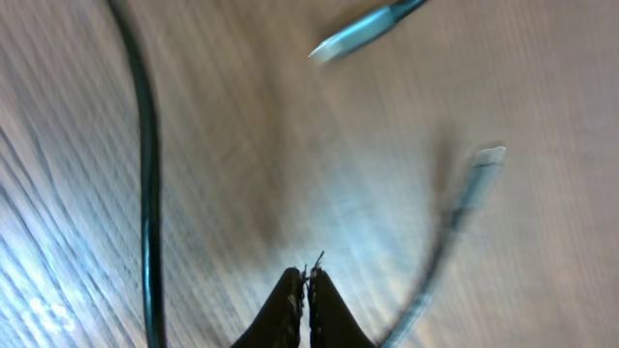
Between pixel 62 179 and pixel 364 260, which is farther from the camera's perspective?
pixel 364 260

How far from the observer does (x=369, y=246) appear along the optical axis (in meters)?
0.159

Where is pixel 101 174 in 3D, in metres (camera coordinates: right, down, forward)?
(-0.089, 0.000, 0.133)

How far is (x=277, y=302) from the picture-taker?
0.234ft

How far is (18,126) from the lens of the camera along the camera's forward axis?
0.125 m

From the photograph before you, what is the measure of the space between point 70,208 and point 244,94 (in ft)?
0.291

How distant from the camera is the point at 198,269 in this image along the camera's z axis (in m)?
0.146

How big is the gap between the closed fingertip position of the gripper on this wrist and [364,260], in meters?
0.071

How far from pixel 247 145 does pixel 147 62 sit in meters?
0.053

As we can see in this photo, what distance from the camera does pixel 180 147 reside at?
5.40 inches

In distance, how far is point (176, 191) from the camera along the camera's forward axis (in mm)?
139

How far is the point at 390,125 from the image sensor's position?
0.500ft

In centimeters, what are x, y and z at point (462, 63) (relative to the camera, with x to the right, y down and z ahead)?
(7.6, -5.5, 15.5)

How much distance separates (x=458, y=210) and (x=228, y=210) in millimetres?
118

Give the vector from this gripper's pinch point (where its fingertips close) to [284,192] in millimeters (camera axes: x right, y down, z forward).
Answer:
(-11, -25, 53)

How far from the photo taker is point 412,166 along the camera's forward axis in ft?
0.517

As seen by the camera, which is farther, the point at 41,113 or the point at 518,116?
the point at 518,116

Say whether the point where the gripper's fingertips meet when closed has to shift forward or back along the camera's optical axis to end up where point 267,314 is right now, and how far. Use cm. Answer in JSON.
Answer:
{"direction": "back", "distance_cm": 3.0}

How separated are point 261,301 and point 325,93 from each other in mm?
104

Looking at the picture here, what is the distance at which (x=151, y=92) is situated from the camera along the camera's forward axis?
5.20 inches

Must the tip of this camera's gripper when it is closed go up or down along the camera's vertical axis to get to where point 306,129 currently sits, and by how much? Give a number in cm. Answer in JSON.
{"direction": "up", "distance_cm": 5.5}

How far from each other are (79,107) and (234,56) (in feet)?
0.220

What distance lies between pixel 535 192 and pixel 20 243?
0.251m

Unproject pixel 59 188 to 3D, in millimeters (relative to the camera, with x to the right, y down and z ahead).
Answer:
(-106, 6, 131)
